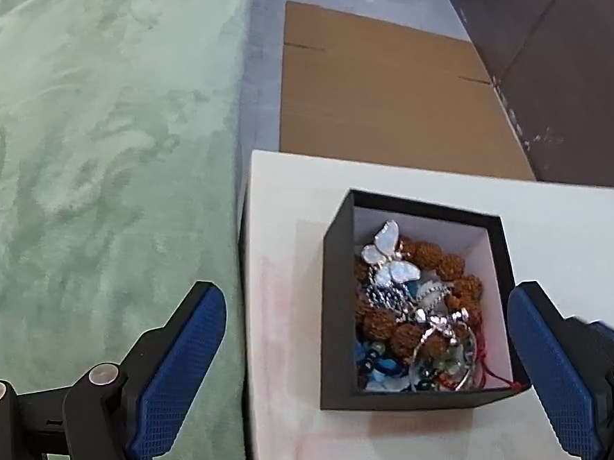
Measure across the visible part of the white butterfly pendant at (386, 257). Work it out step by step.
Physical size ≈ 3.5 cm
Edge pixels: (376, 235), (400, 284)
Apparent size = √((400 − 376)² + (284 − 235)²) = 55 px
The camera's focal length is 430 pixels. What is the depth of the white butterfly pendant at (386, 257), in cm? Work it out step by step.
Distance from the camera = focal length × physical size ÷ apparent size = 430 × 3.5 ÷ 55 = 27.4 cm
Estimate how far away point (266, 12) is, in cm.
121.8
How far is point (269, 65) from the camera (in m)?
1.073
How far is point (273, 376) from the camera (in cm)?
21.9
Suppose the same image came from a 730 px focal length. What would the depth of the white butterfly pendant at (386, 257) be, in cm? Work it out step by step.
Distance from the camera = focal length × physical size ÷ apparent size = 730 × 3.5 ÷ 55 = 46.5 cm
